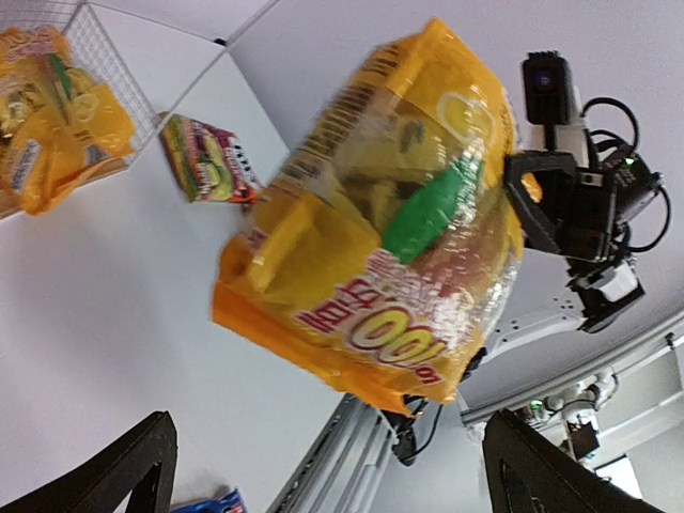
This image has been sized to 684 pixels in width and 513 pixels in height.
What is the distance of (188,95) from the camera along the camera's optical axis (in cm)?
51.0

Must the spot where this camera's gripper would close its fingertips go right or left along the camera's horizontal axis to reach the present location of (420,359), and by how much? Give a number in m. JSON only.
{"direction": "right", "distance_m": 0.041}

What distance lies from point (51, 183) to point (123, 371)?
154mm

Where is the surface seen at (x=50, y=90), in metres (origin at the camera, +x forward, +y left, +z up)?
(0.203, 0.216, 0.123)

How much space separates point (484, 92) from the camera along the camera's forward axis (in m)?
0.15

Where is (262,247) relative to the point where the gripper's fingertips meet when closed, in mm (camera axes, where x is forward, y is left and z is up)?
(45, 26, 54)

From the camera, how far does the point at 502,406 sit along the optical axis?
0.70m

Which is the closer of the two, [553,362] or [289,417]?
[289,417]

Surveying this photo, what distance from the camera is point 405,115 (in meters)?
0.14

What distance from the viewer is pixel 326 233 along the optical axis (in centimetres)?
13.8

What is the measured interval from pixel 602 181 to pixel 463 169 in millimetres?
135

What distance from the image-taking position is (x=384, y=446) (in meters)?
0.45

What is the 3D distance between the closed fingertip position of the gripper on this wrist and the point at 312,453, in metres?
0.32

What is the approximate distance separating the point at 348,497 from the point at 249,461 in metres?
0.14

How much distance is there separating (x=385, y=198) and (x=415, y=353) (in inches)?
2.76

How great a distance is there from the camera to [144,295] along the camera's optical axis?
0.30 metres

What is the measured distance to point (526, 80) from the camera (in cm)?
22.0

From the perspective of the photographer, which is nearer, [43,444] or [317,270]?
[317,270]

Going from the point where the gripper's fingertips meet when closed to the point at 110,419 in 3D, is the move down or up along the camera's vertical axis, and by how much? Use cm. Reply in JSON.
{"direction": "down", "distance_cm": 7.2}

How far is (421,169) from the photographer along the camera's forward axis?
0.14 m

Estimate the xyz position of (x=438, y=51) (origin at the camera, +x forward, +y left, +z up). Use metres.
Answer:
(0.143, -0.048, 0.089)

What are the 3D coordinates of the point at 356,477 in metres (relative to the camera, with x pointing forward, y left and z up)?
(0.378, -0.030, -0.272)

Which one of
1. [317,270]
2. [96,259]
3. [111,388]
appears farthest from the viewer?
[96,259]

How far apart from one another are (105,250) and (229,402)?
0.593 feet

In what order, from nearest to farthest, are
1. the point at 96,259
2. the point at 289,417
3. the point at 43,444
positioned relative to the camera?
the point at 43,444
the point at 96,259
the point at 289,417

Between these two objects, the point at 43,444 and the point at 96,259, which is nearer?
the point at 43,444

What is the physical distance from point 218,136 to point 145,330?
0.30 meters
